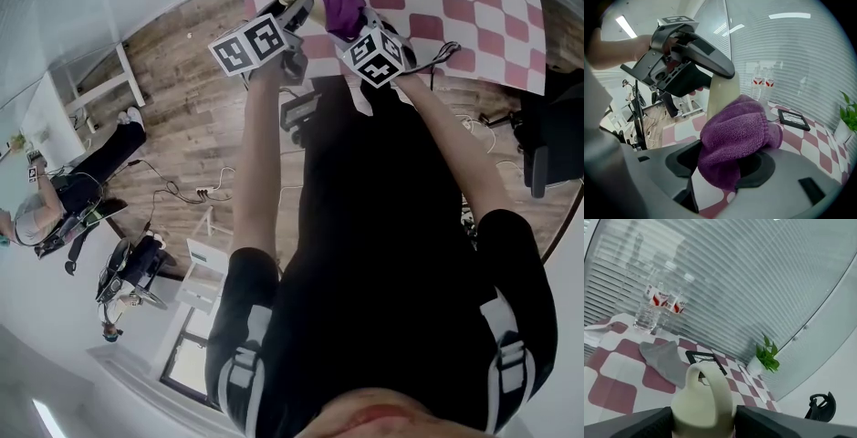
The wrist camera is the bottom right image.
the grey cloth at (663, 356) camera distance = 285 millimetres
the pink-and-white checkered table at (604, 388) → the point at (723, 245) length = 528 millimetres
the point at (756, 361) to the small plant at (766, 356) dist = 64 millimetres
